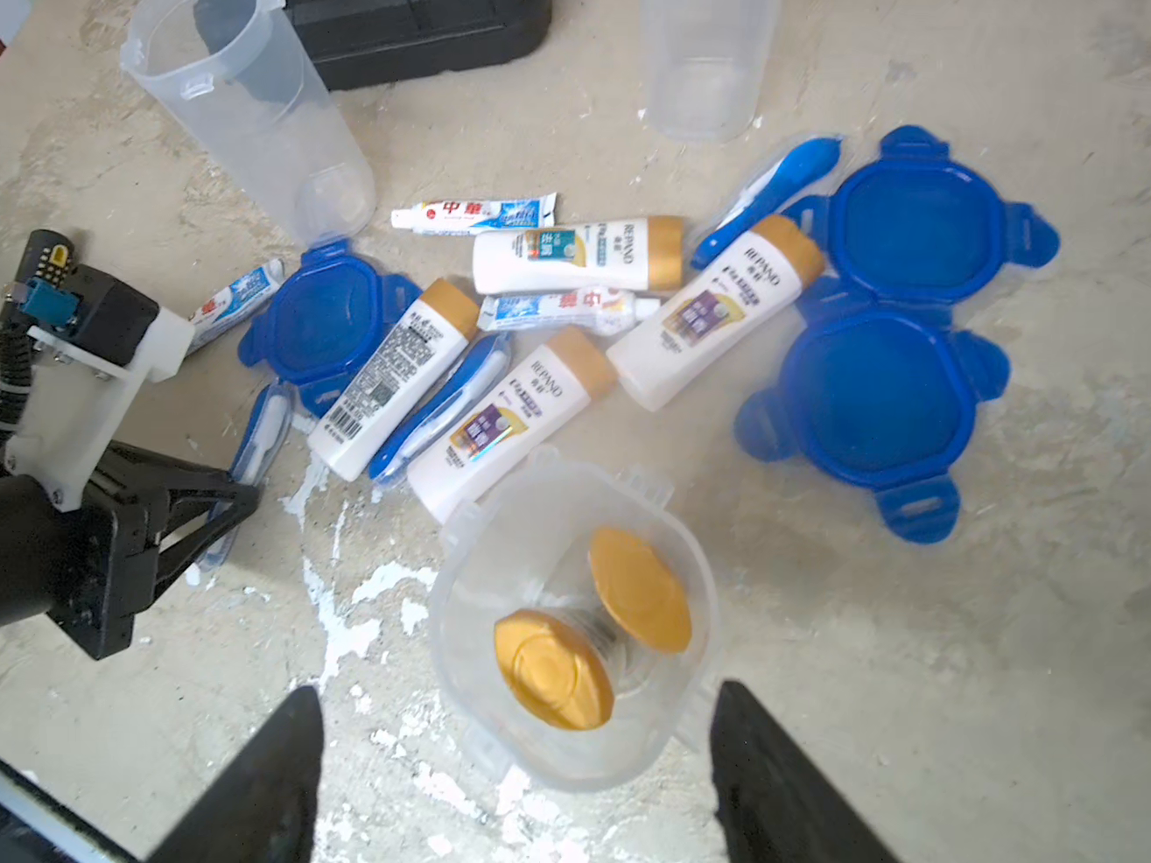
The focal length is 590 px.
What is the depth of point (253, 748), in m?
0.078
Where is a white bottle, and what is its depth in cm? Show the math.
Pixel: (769, 264)
Edges: (623, 386), (806, 236)
Span in pixels = √((806 - 623)² + (386 - 236)²) = 237 px
Actual span ≈ 12.1 cm
Depth = focal length · actual span / span in pixels = 590 · 12.1 / 237 = 30.1 cm
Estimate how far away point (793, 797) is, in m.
0.070
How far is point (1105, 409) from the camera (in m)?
0.275
